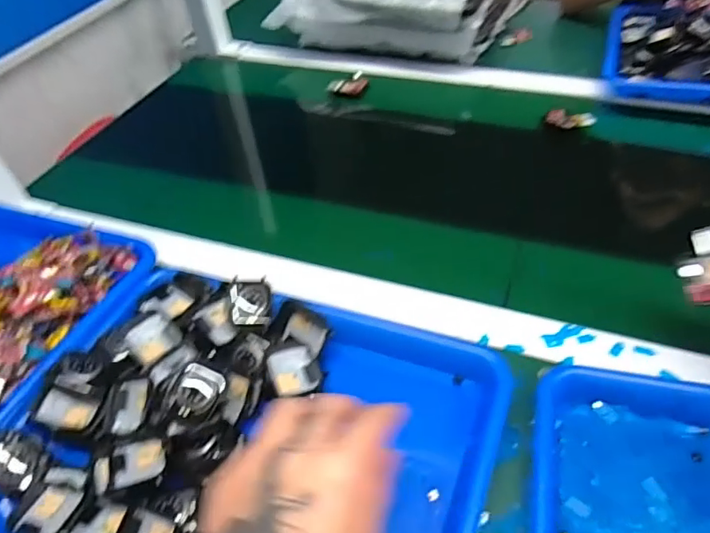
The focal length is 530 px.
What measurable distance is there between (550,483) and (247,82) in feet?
2.611

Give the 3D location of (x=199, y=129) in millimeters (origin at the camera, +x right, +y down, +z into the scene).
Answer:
(-248, -218, 867)

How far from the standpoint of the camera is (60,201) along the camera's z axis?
24.33 inches

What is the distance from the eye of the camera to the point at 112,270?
0.505 metres

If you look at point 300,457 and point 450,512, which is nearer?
point 300,457

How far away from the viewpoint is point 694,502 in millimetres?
329

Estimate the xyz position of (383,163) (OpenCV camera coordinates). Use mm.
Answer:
(49, -173, 902)

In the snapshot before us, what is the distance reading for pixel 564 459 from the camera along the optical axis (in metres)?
0.354

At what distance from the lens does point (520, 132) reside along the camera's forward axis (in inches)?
26.50

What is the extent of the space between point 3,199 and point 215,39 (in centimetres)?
41.4

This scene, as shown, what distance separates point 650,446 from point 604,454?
0.107ft

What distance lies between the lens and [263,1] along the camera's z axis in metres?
1.055

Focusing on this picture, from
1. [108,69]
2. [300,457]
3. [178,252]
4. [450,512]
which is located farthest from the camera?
[108,69]

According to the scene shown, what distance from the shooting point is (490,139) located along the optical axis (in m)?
0.721

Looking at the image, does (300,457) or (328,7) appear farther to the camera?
(328,7)

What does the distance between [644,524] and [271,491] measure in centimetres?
24.2

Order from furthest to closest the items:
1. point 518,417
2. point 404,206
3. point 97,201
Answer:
point 404,206 > point 97,201 > point 518,417

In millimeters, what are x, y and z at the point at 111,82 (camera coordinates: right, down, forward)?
(-629, -475, 1415)

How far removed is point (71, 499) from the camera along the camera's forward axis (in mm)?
361

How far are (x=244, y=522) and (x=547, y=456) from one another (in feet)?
0.681

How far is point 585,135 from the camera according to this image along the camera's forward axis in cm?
64.2

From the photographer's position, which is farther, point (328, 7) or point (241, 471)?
point (328, 7)

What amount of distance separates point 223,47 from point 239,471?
2.479 ft
